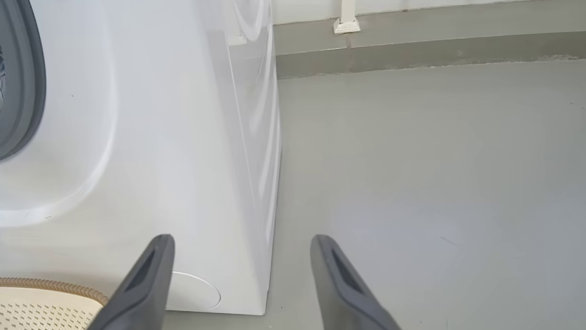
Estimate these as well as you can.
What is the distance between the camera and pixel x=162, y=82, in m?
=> approx. 0.228 meters
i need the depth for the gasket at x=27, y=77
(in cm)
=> approx. 23.9 centimeters
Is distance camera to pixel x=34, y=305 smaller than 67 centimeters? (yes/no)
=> yes
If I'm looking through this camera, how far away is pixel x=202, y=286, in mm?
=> approx. 394 millimeters
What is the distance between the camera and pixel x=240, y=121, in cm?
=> approx. 29.3 centimeters
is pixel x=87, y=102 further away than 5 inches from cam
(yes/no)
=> yes
